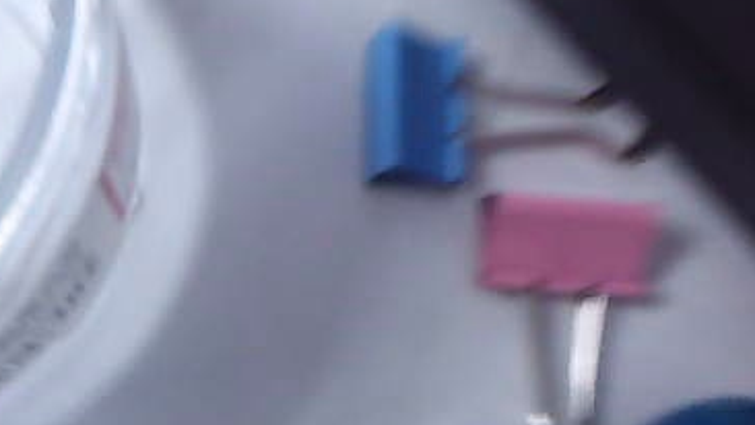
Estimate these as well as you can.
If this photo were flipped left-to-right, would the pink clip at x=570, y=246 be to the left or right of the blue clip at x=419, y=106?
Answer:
left
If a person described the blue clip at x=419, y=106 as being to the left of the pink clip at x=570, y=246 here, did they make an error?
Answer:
no
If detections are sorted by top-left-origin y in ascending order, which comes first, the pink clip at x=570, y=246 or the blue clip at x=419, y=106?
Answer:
the blue clip
